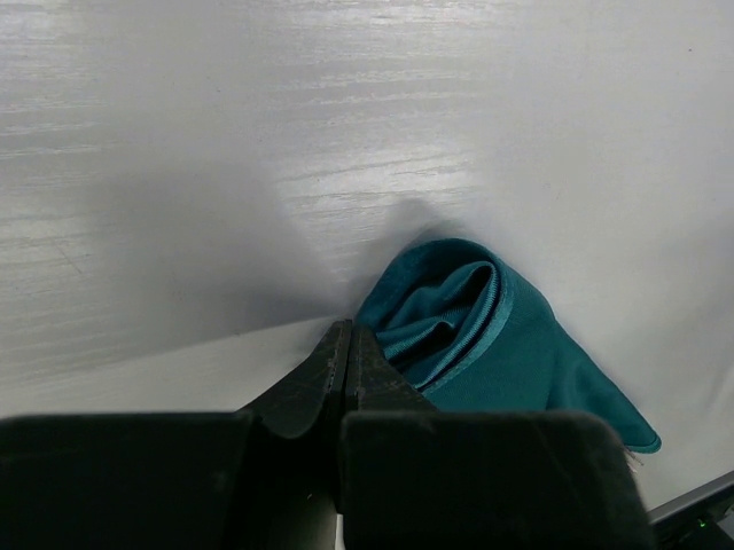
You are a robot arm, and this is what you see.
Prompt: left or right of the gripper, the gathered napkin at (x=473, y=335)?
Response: right

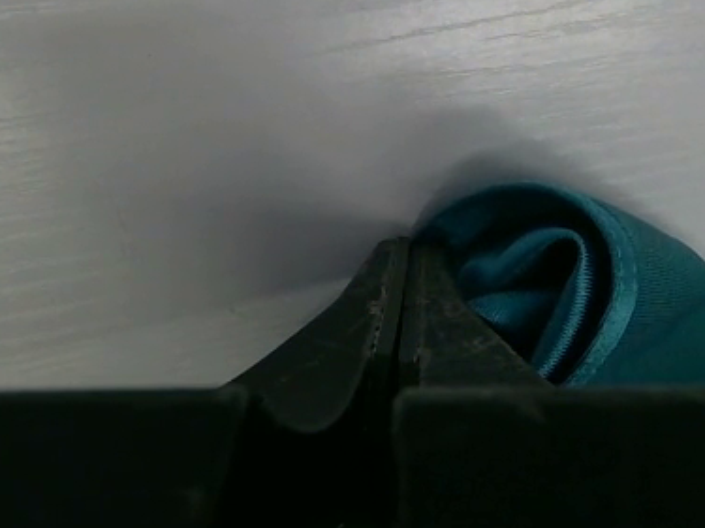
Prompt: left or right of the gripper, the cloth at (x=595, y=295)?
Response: right

